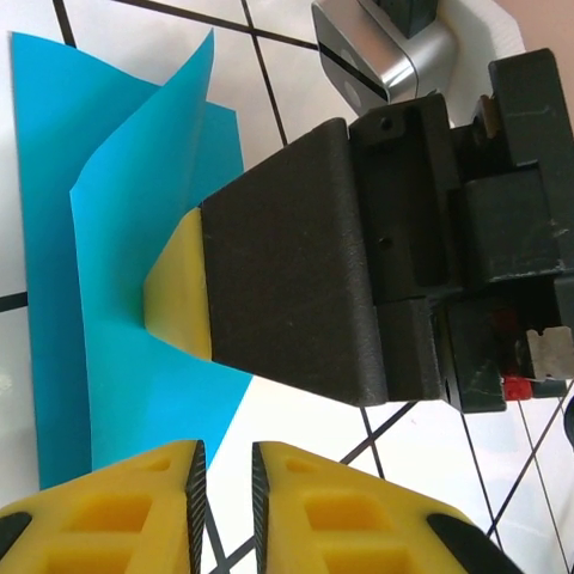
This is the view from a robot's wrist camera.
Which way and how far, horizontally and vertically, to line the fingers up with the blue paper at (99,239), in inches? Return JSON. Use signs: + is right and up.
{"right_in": -1.5, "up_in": 0.9}
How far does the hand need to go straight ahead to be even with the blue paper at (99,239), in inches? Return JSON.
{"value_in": 2.6}
